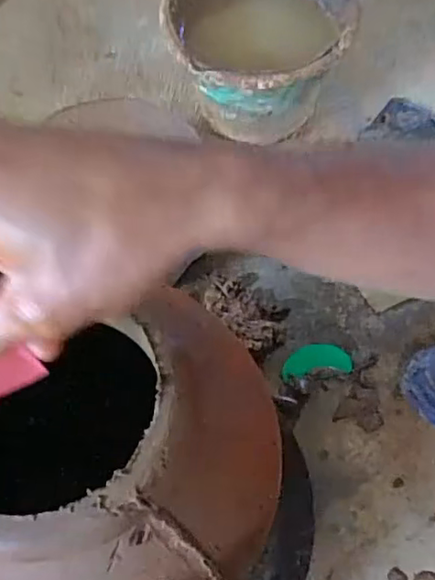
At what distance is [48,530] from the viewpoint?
0.251 metres

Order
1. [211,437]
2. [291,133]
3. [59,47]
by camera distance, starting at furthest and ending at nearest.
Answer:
1. [59,47]
2. [291,133]
3. [211,437]

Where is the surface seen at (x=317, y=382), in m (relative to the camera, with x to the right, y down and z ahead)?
(0.119, 0.110, 0.693)

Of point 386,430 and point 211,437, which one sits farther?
point 386,430

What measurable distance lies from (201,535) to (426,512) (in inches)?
16.39

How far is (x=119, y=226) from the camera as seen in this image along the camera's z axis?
0.217 meters

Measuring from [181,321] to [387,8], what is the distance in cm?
79.5

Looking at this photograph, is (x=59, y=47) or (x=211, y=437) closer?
(x=211, y=437)

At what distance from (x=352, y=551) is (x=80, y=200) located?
0.531 meters

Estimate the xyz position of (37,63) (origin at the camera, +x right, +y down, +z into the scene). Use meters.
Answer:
(-0.289, -0.362, 0.990)

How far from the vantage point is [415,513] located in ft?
2.043

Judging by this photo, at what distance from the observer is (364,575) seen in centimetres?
59.3

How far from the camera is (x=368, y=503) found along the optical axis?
62.8cm

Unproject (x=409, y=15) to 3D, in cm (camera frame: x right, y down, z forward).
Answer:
(30.5, -43.3, 95.1)

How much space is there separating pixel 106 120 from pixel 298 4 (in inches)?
13.19

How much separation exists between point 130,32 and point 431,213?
866 millimetres

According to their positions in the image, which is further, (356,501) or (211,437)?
(356,501)

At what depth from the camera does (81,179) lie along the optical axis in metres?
0.215

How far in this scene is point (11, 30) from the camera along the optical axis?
101.6 cm

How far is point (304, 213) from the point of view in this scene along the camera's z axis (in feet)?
0.805

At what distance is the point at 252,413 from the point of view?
35.6 centimetres

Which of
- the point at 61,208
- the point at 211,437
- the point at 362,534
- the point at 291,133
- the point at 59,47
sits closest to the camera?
the point at 61,208

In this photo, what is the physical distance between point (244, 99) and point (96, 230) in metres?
0.601
